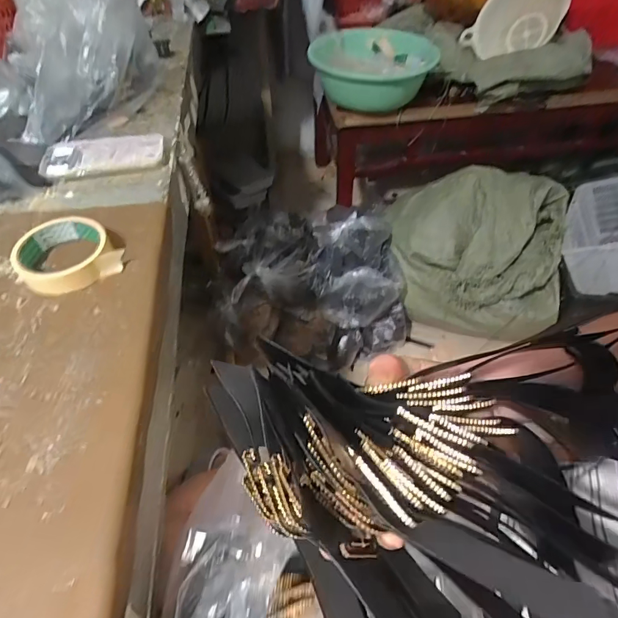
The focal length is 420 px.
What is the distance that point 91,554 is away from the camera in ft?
0.934

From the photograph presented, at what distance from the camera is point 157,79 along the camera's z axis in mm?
764

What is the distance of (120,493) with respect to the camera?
1.025 feet

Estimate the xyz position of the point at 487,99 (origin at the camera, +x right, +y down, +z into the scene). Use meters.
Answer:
(0.449, -0.526, 1.062)

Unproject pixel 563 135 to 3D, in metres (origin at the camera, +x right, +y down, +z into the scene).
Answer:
(0.735, -0.501, 1.217)

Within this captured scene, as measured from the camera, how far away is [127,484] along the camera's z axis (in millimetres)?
318

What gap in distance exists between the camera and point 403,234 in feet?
3.993

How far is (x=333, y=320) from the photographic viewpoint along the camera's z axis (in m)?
1.137

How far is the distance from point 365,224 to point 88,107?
705 millimetres

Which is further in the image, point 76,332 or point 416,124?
point 416,124

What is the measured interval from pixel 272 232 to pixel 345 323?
0.393m

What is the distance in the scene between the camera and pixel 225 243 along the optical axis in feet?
4.161

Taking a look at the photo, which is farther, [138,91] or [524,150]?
[524,150]

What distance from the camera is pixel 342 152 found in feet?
4.049

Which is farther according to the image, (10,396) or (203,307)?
(203,307)

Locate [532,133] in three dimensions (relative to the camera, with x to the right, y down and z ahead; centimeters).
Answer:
(63.6, -49.9, 120.1)

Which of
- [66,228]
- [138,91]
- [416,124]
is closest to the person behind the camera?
[66,228]

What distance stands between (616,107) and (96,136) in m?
1.294

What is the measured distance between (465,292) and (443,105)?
491 mm

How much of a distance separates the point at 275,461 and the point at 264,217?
114.7 centimetres

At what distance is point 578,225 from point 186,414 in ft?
4.278

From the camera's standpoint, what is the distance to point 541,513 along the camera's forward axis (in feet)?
0.825

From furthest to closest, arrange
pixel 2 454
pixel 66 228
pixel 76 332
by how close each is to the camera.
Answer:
pixel 66 228 > pixel 76 332 > pixel 2 454
